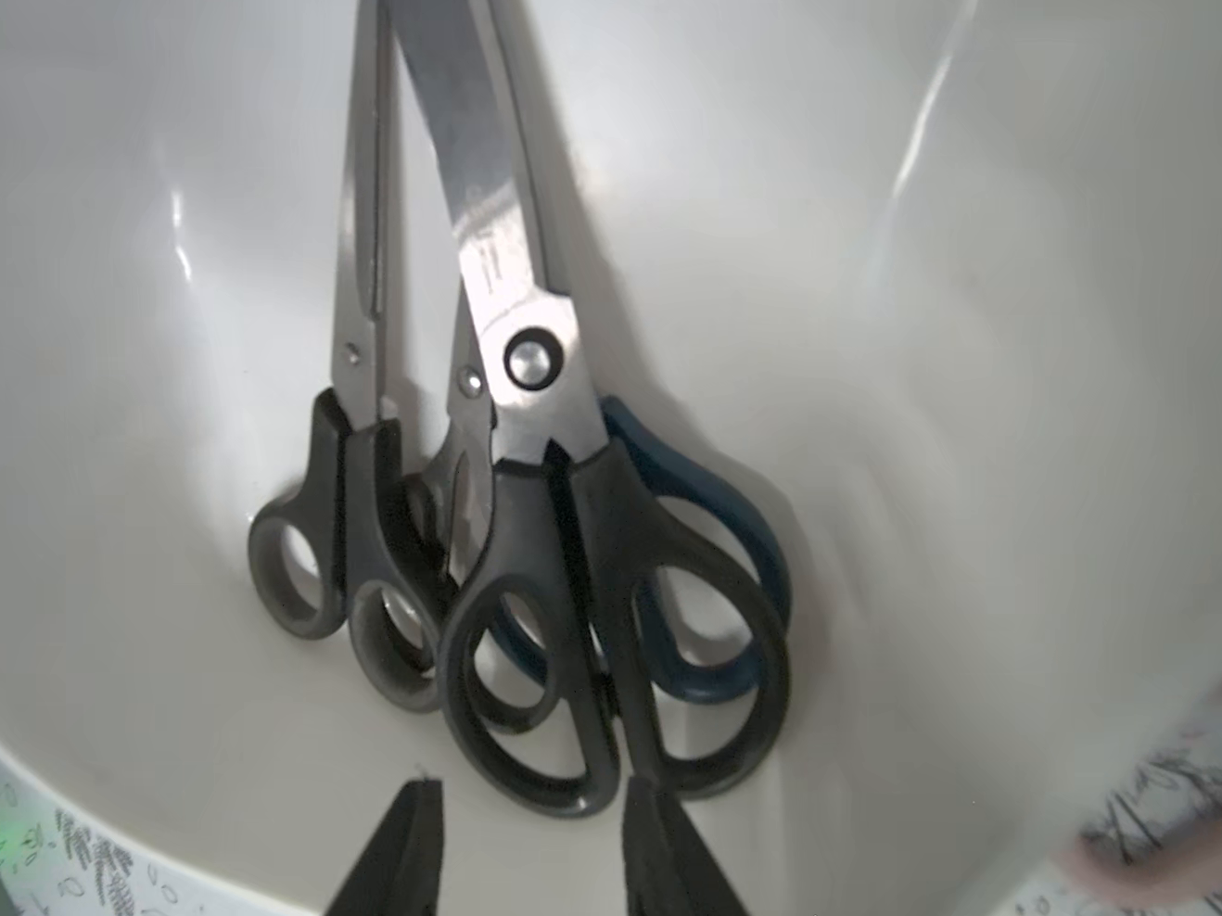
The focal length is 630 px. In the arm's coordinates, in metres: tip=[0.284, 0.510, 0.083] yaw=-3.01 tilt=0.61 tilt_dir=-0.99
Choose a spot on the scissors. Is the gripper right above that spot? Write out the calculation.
Scissors: pixel (580, 537)
Spot straight below the gripper: (576, 748)
Gap right in the image ≈ 0.002 m
Gap up in the image ≈ 0.038 m
Image right, in the arm's axes = (cos(yaw), sin(yaw)) = (cos(-3.01), sin(-3.01)) = (-0.991, -0.131)
Image up, in the arm's axes = (-sin(yaw), cos(yaw)) = (0.131, -0.991)
Move = gap right × image right + gap up × image up = 0.002 × (-0.991, -0.131) + 0.038 × (0.131, -0.991) = (0.003, -0.038) m
Target = tip + move = (0.284, 0.510) + (0.003, -0.038) = (0.287, 0.472) m
Length of the move = √(0.003² + (-0.038)²) = 0.038 m
Lined up (within 0.02 m)? 0.038 ≥ 0.02, so no
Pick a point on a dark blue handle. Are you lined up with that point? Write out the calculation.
Dark blue handle: pixel (673, 475)
Spot straight below the gripper: (576, 748)
Gap right in the image ≈ 0.019 m
Gap up in the image ≈ 0.049 m
Image right, in the arm's axes = (cos(yaw), sin(yaw)) = (cos(-3.01), sin(-3.01)) = (-0.991, -0.131)
Image up, in the arm's axes = (-sin(yaw), cos(yaw)) = (0.131, -0.991)
Move = gap right × image right + gap up × image up = 0.019 × (-0.991, -0.131) + 0.049 × (0.131, -0.991) = (-0.012, -0.051) m
Target = tip + move = (0.284, 0.510) + (-0.012, -0.051) = (0.272, 0.459) m
Length of the move = √((-0.012)² + (-0.051)²) = 0.052 m
Lined up (within 0.02 m)? 0.052 ≥ 0.02, so no
